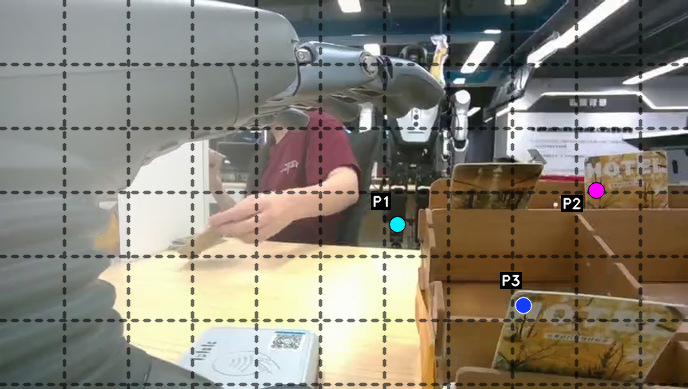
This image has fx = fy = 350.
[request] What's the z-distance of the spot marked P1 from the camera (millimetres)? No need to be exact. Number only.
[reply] 2109
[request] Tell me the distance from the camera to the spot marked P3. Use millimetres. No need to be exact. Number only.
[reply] 115
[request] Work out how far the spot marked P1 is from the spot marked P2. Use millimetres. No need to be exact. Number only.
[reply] 1883
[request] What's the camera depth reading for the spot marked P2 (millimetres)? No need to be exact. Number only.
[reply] 238
